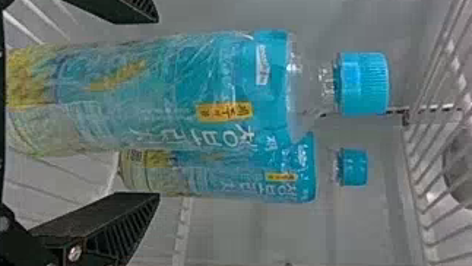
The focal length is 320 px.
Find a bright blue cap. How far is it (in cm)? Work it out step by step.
Pixel: (361, 73)
Opposite edges: (362, 53), (362, 114)
Apparent size = 114 − 53 = 61 px
Physical size ≈ 2.9 cm
Depth = focal length × physical size ÷ apparent size = 320 × 2.9 ÷ 61 = 15.2 cm
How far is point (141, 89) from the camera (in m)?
0.148
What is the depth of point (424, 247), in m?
0.331
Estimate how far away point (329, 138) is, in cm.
43.1
